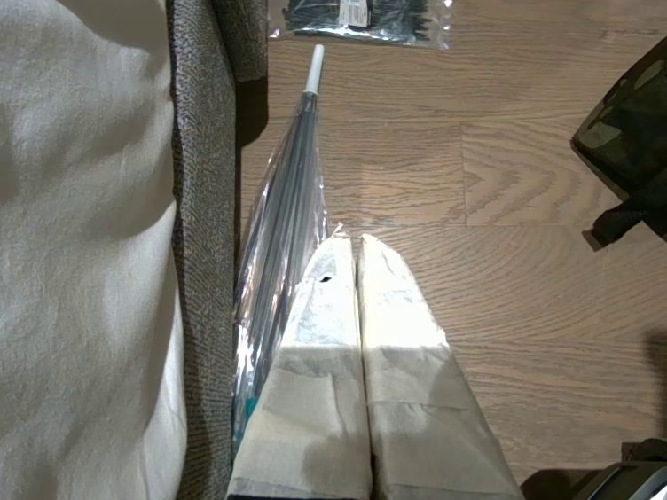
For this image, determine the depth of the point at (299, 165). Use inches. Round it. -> 27 in.
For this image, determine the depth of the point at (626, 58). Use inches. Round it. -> 30 in.
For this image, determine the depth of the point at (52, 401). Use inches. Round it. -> 7 in.
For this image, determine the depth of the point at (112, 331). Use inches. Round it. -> 9 in.
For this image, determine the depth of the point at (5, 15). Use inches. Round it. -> 7 in.
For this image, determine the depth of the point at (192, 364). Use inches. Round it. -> 14 in.
